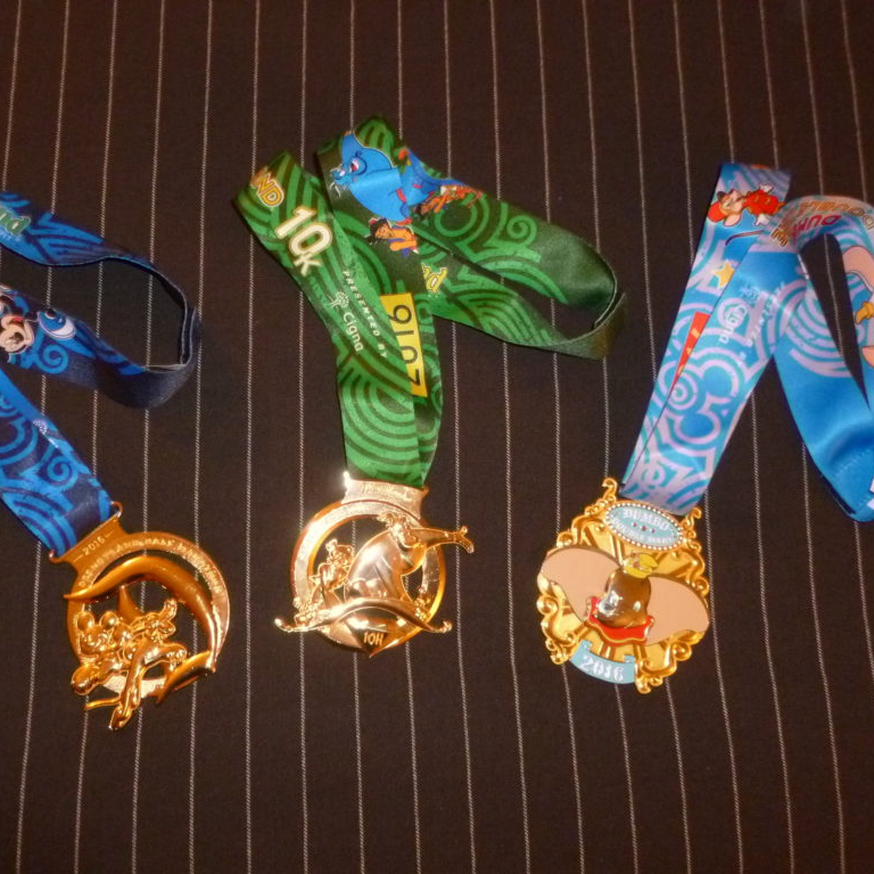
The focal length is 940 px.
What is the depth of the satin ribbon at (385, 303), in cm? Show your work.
Edges: (281, 155), (424, 484)
Actual span ≈ 19.0 cm
Span in the image = √((424 - 281)² + (484 - 155)²) = 359 px
Distance from the camera = focal length × actual span / span in the image = 940 × 19.0 / 359 = 49.7 cm
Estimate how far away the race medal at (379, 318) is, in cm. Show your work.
Edges: (376, 118), (376, 655)
Actual span ≈ 28.0 cm
Span in the image = 655 - 118 = 537 px
Distance from the camera = focal length × actual span / span in the image = 940 × 28.0 / 537 = 49.0 cm
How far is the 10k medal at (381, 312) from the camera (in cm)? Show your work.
Edges: (374, 118), (374, 653)
Actual span ≈ 27.9 cm
Span in the image = 653 - 118 = 535 px
Distance from the camera = focal length × actual span / span in the image = 940 × 27.9 / 535 = 49.0 cm
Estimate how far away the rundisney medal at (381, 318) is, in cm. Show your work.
Edges: (381, 120), (381, 653)
Actual span ≈ 27.9 cm
Span in the image = 653 - 120 = 533 px
Distance from the camera = focal length × actual span / span in the image = 940 × 27.9 / 533 = 49.2 cm
